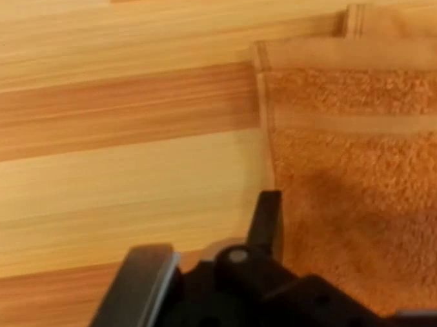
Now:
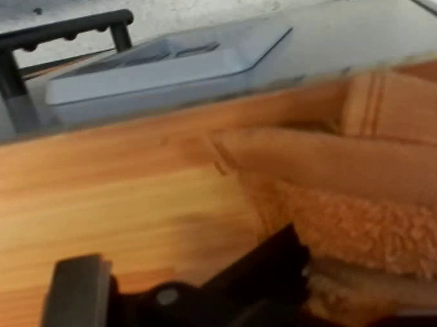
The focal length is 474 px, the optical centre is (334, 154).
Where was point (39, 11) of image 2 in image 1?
out of view
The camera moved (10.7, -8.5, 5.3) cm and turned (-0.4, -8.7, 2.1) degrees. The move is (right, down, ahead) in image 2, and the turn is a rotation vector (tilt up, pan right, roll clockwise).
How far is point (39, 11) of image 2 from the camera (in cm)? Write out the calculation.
In image 1: out of view, so can't triangulate
Estimated depth ~ 69.7 cm
